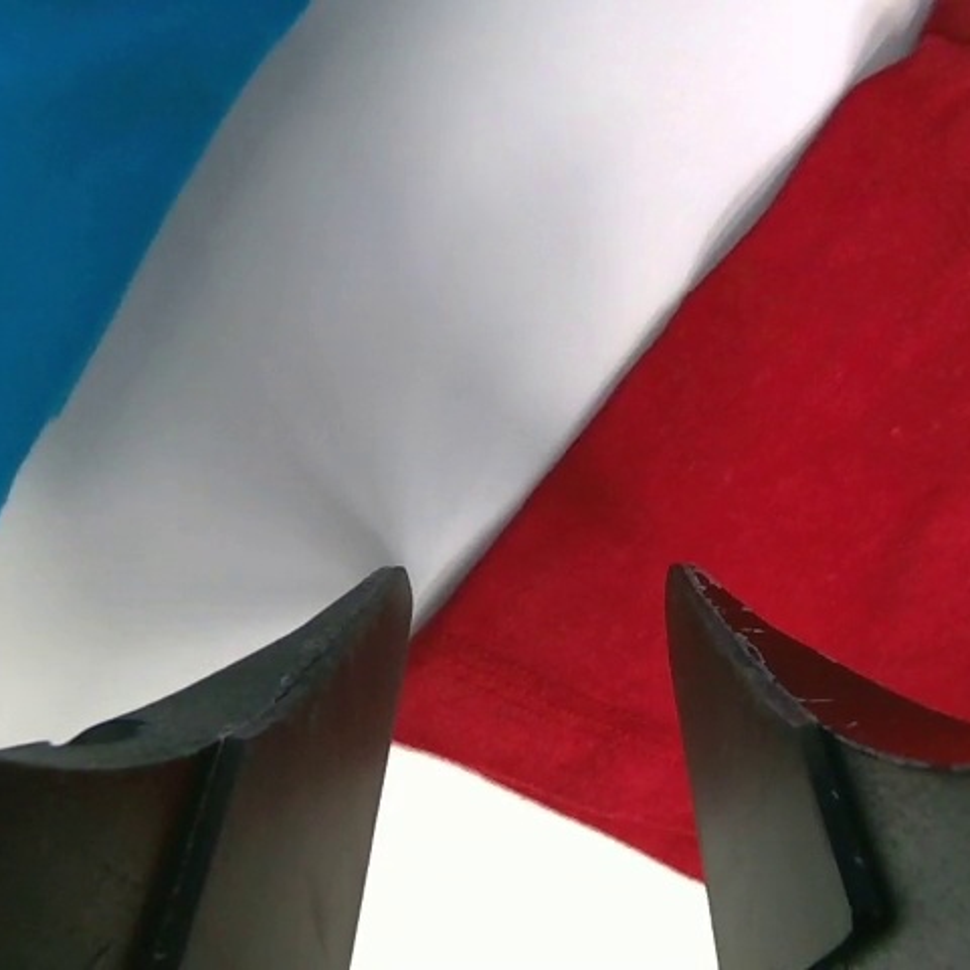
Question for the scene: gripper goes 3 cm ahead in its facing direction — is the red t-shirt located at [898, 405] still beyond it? Yep.
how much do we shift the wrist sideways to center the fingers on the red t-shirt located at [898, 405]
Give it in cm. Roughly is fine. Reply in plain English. Roughly 8 cm to the right.
